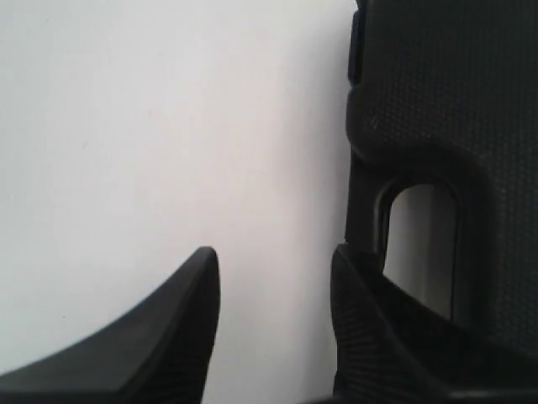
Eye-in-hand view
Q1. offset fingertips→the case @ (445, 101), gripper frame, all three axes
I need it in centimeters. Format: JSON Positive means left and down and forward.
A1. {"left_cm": -5.5, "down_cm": -5.2, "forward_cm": 3.2}

